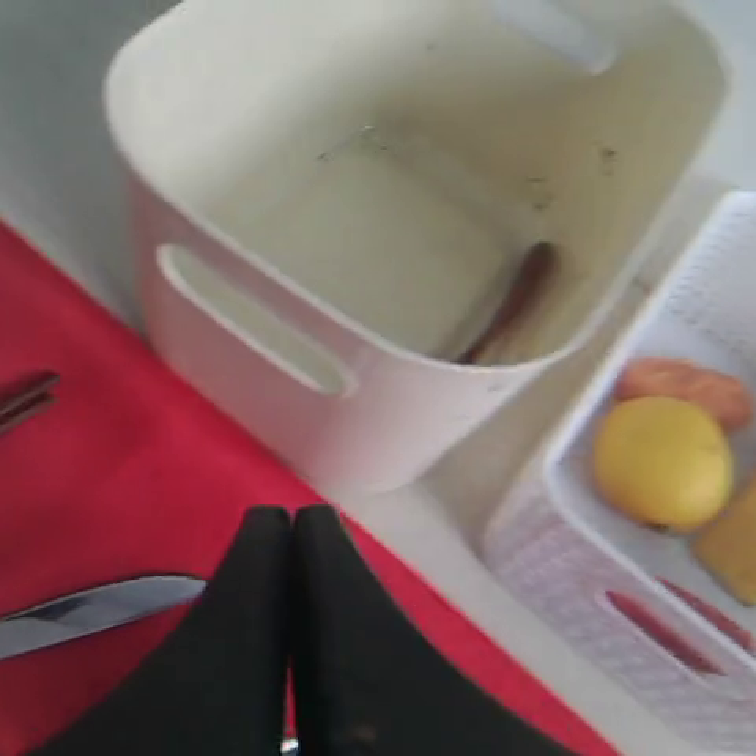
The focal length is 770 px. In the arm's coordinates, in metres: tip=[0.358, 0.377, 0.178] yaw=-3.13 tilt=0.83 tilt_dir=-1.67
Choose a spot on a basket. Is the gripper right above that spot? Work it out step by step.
Basket: at (347, 166)
Going straight down, the gripper lands at: (210, 668)
Error right in the image ~ 0.066 m
Error up in the image ~ 0.271 m
Image right, in the arm's axes = (cos(yaw), sin(yaw)) = (cos(-3.13), sin(-3.13)) = (-1.000, -0.012)
Image up, in the arm's axes = (-sin(yaw), cos(yaw)) = (0.012, -1.000)
Move = error right * image right + error up * image up = 0.066 * (-1.000, -0.012) + 0.271 * (0.012, -1.000) = (-0.063, -0.272) m
Target = tip + move = (0.358, 0.377) + (-0.063, -0.272) = (0.295, 0.105) m
Distance to move = sqrt((-0.063)**2 + (-0.272)**2) = 0.279 m
Lined up (within 0.02 m)? 0.279 >= 0.02, so no
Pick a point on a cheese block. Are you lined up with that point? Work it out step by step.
Cheese block: at (747, 547)
Going straight down, the gripper lands at: (210, 668)
Error right in the image ~ 0.229 m
Error up in the image ~ 0.052 m
Image right, in the arm's axes = (cos(yaw), sin(yaw)) = (cos(-3.13), sin(-3.13)) = (-1.000, -0.012)
Image up, in the arm's axes = (-sin(yaw), cos(yaw)) = (0.012, -1.000)
Move = error right * image right + error up * image up = 0.229 * (-1.000, -0.012) + 0.052 * (0.012, -1.000) = (-0.228, -0.055) m
Target = tip + move = (0.358, 0.377) + (-0.228, -0.055) = (0.130, 0.322) m
Distance to move = sqrt((-0.228)**2 + (-0.055)**2) = 0.235 m
Lined up (within 0.02 m)? 0.235 >= 0.02, so no
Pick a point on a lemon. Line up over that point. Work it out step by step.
Lemon: at (662, 452)
Going straight down, the gripper lands at: (210, 668)
Error right in the image ~ 0.183 m
Error up in the image ~ 0.086 m
Image right, in the arm's axes = (cos(yaw), sin(yaw)) = (cos(-3.13), sin(-3.13)) = (-1.000, -0.012)
Image up, in the arm's axes = (-sin(yaw), cos(yaw)) = (0.012, -1.000)
Move = error right * image right + error up * image up = 0.183 * (-1.000, -0.012) + 0.086 * (0.012, -1.000) = (-0.182, -0.088) m
Target = tip + move = (0.358, 0.377) + (-0.182, -0.088) = (0.176, 0.289) m
Distance to move = sqrt((-0.182)**2 + (-0.088)**2) = 0.202 m
Lined up to begin with (within 0.02 m)? 0.202 >= 0.02, so no
